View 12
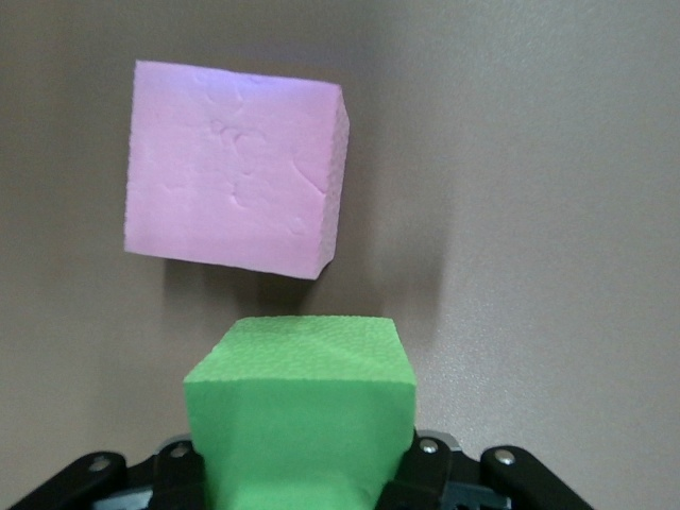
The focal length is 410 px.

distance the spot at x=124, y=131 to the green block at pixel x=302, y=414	15.5 cm
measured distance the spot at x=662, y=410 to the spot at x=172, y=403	22.2 cm
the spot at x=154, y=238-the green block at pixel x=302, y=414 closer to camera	The green block at pixel x=302, y=414
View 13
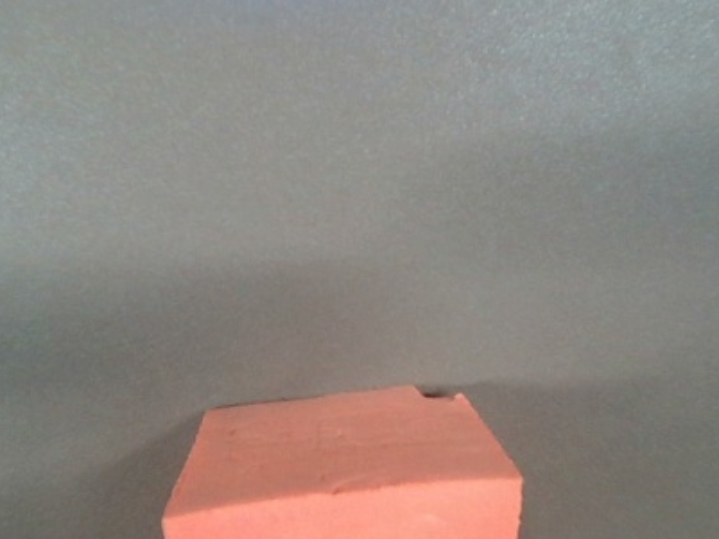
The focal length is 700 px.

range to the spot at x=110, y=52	15.9 cm
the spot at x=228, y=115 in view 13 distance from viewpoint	16.1 cm
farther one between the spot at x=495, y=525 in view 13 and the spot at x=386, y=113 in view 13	The spot at x=386, y=113 in view 13
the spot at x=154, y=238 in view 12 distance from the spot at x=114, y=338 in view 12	9.7 cm
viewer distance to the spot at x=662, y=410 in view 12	17.7 cm
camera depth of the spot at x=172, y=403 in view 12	19.7 cm
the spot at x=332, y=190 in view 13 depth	16.4 cm
